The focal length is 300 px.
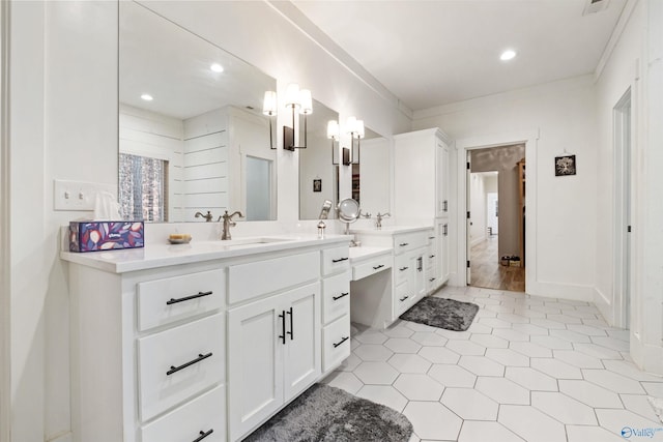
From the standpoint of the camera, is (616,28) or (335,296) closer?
(335,296)

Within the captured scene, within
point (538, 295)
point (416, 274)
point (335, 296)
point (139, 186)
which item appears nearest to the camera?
point (139, 186)

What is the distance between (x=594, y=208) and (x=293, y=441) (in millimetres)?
3974

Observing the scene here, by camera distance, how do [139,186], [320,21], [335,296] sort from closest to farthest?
1. [139,186]
2. [335,296]
3. [320,21]

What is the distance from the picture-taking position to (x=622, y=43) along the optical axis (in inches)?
98.4

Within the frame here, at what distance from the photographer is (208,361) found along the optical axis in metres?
1.11

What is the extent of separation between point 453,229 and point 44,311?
422cm

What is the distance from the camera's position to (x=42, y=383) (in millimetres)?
1152

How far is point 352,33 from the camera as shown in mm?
2637

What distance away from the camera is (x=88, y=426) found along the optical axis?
110 centimetres

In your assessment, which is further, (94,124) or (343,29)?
(343,29)

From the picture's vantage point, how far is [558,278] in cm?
367

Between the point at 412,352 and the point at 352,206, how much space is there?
1.33 meters

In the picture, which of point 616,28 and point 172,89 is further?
point 616,28

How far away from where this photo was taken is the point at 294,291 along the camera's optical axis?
150 cm

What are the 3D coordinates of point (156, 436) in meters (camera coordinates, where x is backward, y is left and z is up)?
(-0.97, 0.56, -0.69)

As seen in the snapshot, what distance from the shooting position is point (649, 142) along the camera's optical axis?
6.31 feet

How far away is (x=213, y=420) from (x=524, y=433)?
137 cm

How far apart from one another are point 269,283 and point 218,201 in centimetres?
68

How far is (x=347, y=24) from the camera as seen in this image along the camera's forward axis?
2.51 metres

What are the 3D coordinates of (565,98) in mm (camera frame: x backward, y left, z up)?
(-3598, -2768, 1449)

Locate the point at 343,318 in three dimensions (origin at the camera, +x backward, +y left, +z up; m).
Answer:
(-1.89, -0.07, -0.61)

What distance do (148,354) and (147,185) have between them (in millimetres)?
864
